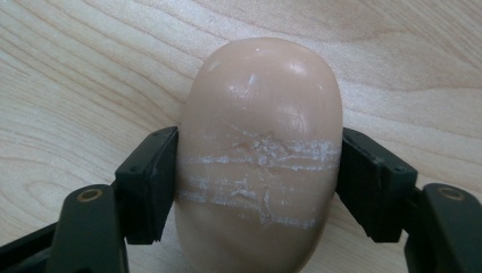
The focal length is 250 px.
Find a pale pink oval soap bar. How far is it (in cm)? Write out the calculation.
Location: (259, 146)
Edges: (177, 152), (337, 159)
Size in the image = sqrt((337 - 177)**2 + (159 - 152)**2) = 160 px
True size ~ 5.2 cm
Depth = focal length * true size / size in the image = 250 * 5.2 / 160 = 8.1 cm
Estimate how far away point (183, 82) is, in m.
0.101
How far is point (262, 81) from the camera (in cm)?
7.3
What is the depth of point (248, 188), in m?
0.075
